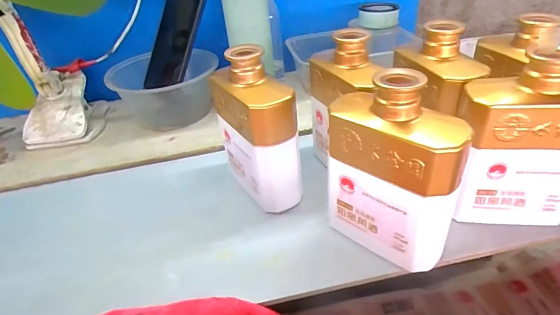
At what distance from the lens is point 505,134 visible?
294 millimetres

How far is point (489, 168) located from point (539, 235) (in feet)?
0.304

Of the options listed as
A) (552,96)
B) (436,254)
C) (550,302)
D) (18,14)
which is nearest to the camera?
(552,96)

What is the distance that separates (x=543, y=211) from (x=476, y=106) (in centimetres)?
13.0

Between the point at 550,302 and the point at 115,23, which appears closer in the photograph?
the point at 550,302

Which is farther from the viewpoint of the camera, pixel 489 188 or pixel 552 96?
pixel 489 188

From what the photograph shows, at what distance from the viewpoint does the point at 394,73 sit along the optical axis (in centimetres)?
26.6

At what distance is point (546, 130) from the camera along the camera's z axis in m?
0.285

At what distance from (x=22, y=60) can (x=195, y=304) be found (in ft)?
1.284

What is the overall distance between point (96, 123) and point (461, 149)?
0.490 meters

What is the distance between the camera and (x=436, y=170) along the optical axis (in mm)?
253

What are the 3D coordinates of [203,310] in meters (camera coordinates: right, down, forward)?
(-0.060, 0.122, 0.283)

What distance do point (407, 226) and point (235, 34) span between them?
343 mm

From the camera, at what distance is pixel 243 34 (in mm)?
488

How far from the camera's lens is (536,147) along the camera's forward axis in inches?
11.58

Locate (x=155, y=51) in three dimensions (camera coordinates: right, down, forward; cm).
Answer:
(-18.2, -15.5, 52.3)

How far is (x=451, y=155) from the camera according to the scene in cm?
24.6

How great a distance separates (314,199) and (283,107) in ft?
0.433

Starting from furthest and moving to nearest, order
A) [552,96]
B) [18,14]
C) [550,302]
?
[18,14], [550,302], [552,96]

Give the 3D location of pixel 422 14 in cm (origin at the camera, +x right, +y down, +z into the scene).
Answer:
(26.7, -26.8, 66.9)

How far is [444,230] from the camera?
312 millimetres

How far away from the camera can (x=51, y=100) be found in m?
0.501

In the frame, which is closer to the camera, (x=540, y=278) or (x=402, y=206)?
(x=402, y=206)
